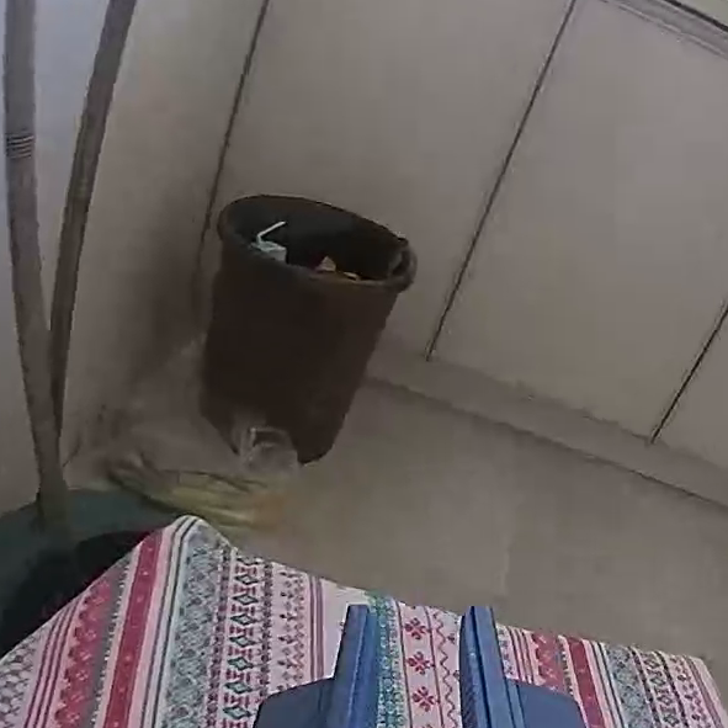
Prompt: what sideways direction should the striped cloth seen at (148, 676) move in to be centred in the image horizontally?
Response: Right.

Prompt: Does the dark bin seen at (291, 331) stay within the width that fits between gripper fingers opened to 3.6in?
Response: No.

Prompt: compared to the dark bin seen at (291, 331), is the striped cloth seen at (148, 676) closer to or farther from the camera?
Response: Closer.

